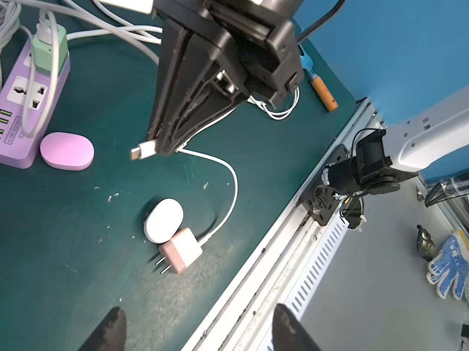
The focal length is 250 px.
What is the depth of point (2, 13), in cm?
32.2
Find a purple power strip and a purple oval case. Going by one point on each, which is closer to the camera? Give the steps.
Purple power strip: pixel (6, 146), depth ≈ 27.1 cm
Purple oval case: pixel (65, 149), depth ≈ 30.1 cm
Depths: 27.1 < 30.1
Answer: purple power strip
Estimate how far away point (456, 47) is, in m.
0.51
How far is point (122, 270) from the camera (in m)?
0.31
